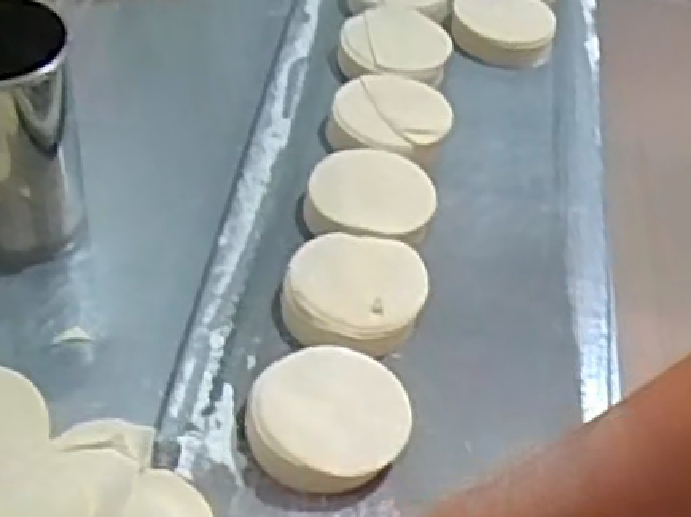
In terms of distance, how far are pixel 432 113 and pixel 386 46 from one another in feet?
0.284

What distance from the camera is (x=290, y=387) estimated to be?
0.584 m

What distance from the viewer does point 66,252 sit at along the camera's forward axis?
70.1cm

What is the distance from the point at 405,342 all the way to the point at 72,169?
274mm

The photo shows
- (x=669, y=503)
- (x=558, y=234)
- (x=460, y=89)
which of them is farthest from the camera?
(x=460, y=89)

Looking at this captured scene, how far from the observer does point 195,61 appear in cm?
86.1

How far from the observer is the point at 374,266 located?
0.663m

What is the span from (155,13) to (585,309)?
450 millimetres

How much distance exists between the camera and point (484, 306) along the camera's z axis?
68.0 cm

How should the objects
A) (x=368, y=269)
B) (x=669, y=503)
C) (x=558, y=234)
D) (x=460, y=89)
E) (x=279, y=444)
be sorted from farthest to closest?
(x=460, y=89) → (x=558, y=234) → (x=368, y=269) → (x=279, y=444) → (x=669, y=503)

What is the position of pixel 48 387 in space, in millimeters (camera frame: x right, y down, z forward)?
(-183, 80, 627)

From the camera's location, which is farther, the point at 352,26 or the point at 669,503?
the point at 352,26

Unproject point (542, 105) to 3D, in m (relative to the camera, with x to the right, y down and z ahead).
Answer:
(0.164, -0.127, 0.852)

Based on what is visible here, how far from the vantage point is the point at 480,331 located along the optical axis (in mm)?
664

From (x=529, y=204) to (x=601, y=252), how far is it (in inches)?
2.56

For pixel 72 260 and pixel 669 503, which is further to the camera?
pixel 72 260

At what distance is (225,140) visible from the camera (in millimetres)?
819

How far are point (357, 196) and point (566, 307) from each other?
0.531 feet

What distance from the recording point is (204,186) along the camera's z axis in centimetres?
79.2

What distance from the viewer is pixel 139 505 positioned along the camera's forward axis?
0.546 metres

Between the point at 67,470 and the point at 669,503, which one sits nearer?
the point at 669,503

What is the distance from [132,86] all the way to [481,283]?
32.5 centimetres

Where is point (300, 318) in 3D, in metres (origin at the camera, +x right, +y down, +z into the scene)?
(-0.028, 0.038, 0.634)
